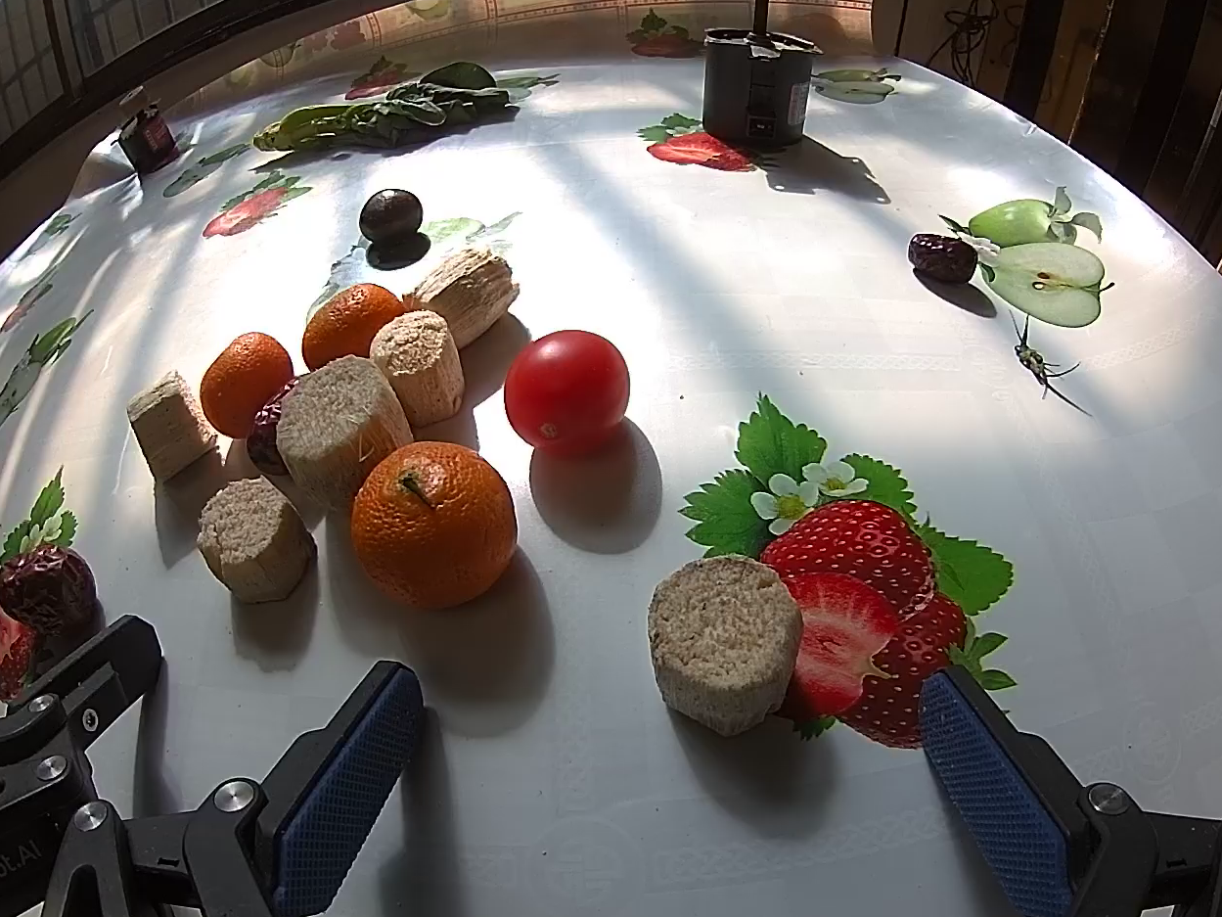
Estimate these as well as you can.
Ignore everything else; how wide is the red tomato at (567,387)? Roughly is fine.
29 millimeters
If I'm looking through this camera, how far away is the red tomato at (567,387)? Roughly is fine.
130 millimeters
